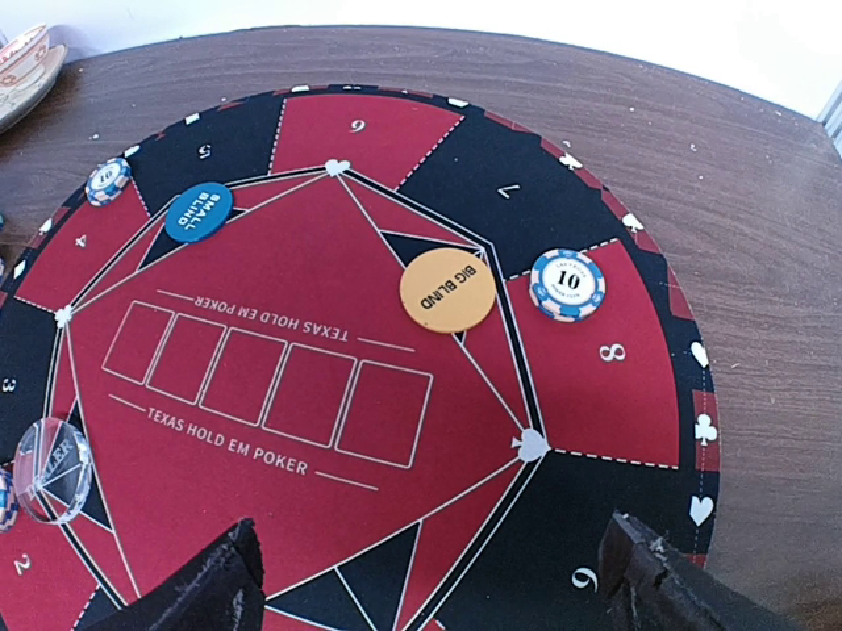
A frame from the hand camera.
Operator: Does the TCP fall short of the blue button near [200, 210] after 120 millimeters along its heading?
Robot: Yes
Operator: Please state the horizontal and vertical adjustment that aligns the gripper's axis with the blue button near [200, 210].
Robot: Move the gripper 14.7 centimeters left and 4.4 centimeters up.
